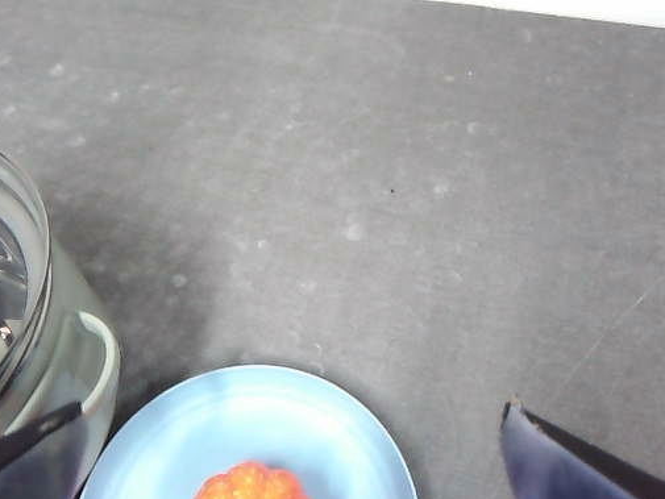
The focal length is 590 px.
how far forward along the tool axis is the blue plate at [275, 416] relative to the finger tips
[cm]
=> The approach depth from the fingertips to the blue plate at [275, 416] is about 22.7 cm.
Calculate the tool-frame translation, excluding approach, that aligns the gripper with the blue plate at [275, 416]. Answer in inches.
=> To line the gripper up with the blue plate at [275, 416] in its own frame, it should move 0.5 in left and 5.6 in down.
